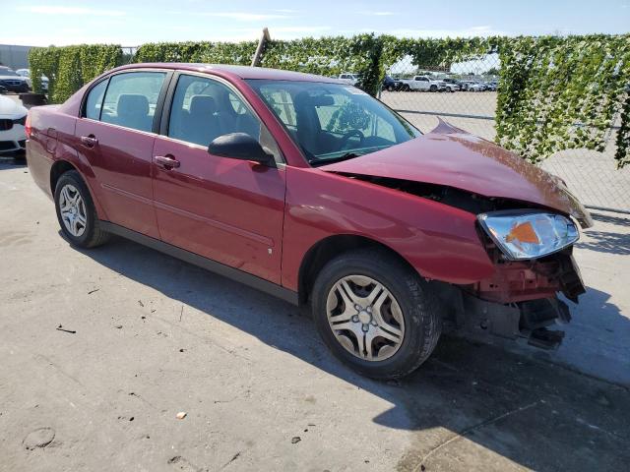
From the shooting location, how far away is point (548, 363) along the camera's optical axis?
3.15 metres

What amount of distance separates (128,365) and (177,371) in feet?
1.01

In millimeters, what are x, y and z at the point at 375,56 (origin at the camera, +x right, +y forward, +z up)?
(963, 7773, 2856)

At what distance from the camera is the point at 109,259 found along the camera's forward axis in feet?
14.8

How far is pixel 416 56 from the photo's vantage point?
24.1 ft

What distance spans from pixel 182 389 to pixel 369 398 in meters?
1.04

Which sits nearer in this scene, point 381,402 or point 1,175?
point 381,402

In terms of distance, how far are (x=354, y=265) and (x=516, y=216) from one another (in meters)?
0.89

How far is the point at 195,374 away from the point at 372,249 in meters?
1.26

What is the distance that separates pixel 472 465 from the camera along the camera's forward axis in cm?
226

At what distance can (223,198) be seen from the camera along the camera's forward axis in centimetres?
322

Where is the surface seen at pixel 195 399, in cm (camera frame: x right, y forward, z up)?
(-64, 263, -88)

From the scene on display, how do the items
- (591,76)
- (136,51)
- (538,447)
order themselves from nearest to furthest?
(538,447), (591,76), (136,51)

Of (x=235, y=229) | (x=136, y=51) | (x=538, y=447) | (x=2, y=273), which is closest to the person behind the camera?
(x=538, y=447)

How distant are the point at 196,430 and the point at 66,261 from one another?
270 cm

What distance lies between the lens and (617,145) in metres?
6.14

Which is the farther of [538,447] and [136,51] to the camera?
[136,51]

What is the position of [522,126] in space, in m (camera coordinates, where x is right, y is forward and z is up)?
(2.77, 6.55, 1.47)

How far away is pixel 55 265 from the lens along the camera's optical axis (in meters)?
4.28

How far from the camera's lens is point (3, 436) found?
2.31 meters

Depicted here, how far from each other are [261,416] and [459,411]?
41.7 inches

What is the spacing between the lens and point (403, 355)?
8.88ft

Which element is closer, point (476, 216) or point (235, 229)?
point (476, 216)
